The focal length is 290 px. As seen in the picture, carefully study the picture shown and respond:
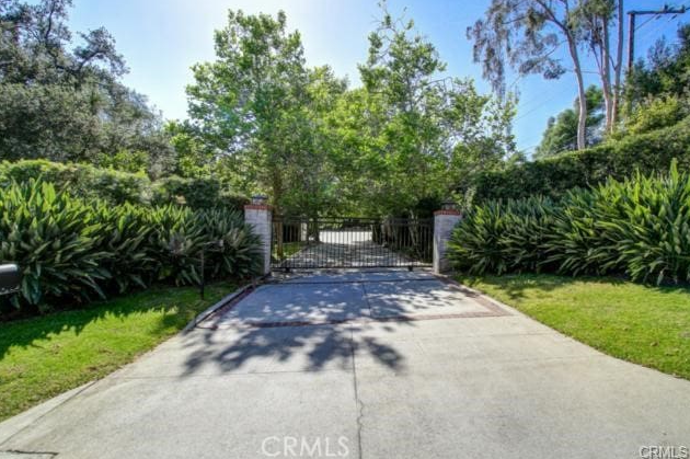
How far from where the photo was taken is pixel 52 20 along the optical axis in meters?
17.6

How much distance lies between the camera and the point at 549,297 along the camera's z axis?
15.6ft

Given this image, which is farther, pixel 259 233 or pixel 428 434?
pixel 259 233

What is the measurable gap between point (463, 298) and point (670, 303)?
2606mm

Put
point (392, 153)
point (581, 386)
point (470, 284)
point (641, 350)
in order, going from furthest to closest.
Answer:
point (392, 153)
point (470, 284)
point (641, 350)
point (581, 386)

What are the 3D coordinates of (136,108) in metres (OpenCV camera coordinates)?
(-17.03, -9.85, 23.81)

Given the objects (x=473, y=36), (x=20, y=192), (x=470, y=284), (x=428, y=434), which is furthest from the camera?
(x=473, y=36)

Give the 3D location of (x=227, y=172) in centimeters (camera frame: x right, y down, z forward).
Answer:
(-414, -201, 1028)

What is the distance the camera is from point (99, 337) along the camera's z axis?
342 centimetres

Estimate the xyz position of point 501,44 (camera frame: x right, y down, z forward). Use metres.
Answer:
(7.63, -9.07, 14.34)

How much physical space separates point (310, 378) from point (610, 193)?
6.35m

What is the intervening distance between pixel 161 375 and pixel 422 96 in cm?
995

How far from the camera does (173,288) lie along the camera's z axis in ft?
18.2

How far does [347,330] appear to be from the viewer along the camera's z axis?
3881 mm

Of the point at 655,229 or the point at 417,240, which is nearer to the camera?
the point at 655,229

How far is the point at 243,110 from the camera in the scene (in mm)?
9251

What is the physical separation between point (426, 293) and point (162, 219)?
5439mm

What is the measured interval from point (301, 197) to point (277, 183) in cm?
121

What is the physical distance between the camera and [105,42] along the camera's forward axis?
19.3 m

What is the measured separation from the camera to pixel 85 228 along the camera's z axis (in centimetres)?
451

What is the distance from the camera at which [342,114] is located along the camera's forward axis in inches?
388

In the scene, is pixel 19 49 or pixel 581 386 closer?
pixel 581 386

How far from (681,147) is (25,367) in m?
10.9
